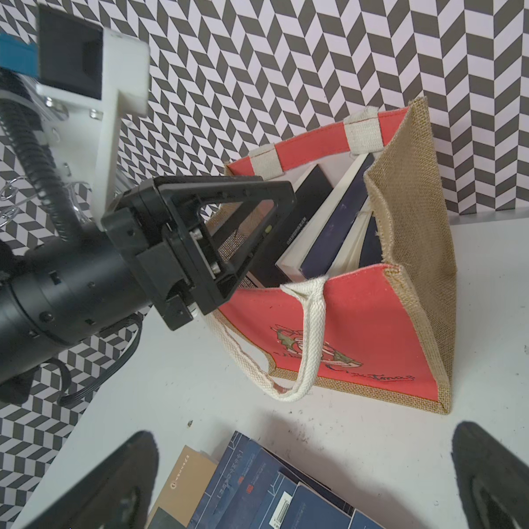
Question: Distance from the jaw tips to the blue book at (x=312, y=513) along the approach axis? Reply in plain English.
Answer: Estimated 3.5 in.

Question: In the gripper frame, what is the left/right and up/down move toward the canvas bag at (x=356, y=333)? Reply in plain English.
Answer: The in-plane displacement from the gripper axis to the canvas bag at (x=356, y=333) amounts to 2.5 in right and 2.5 in down.

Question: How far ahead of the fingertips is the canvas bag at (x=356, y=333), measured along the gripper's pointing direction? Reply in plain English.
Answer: About 5.4 in along the axis.

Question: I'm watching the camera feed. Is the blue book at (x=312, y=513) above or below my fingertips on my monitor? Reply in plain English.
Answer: The blue book at (x=312, y=513) appears below the fingertips in the frame.

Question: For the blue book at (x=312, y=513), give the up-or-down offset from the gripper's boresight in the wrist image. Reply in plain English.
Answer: I'd say 8.6 in down.

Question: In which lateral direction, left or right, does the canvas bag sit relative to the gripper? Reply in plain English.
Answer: Right, as far as I can tell.

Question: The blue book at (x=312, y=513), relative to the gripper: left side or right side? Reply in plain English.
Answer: Pretty sure it's right.

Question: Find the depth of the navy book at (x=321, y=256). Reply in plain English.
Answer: The navy book at (x=321, y=256) sits about 10.5 in away.

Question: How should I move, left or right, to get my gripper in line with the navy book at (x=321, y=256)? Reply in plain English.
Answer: Right, no doubt.

